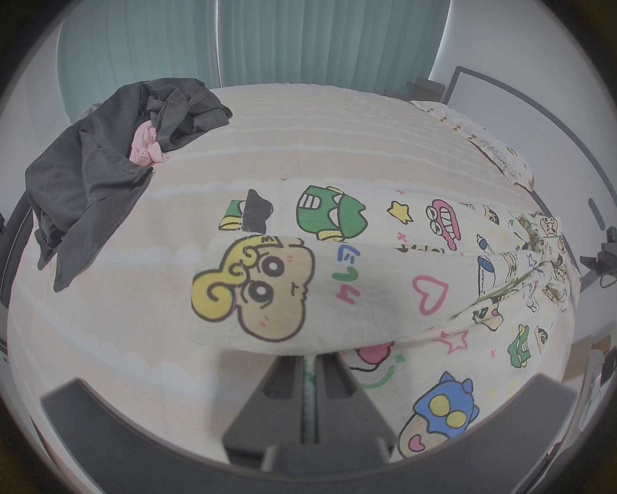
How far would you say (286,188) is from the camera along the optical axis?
116 mm

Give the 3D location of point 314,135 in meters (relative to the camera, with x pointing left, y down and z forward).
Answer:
(-0.010, -0.165, 0.218)

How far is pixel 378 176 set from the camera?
16.7 centimetres

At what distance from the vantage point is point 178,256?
0.098 m

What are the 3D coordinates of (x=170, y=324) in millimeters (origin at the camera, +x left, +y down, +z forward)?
(80, 45, 74)

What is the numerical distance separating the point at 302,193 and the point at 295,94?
24.17 inches

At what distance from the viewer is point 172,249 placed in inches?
3.96

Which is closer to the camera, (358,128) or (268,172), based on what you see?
(268,172)

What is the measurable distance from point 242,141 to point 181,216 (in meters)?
0.144

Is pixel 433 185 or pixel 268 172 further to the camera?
pixel 433 185

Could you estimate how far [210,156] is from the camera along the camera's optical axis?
17.3 cm

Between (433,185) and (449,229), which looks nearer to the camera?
(449,229)

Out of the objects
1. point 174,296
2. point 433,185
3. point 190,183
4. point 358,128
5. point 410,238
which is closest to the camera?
point 174,296

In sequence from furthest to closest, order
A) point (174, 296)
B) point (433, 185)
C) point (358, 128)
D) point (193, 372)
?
point (358, 128) > point (433, 185) > point (174, 296) > point (193, 372)

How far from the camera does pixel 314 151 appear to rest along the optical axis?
7.36 inches

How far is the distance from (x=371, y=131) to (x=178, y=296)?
0.358 meters

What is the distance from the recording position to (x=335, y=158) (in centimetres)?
18.0

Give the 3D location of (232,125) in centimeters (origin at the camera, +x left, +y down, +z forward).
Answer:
(13.3, -21.6, 24.0)

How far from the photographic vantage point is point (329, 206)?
0.111 metres

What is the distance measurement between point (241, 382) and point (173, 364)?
0.040 m

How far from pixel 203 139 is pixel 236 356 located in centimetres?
29.0

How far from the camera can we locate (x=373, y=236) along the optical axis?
103 mm
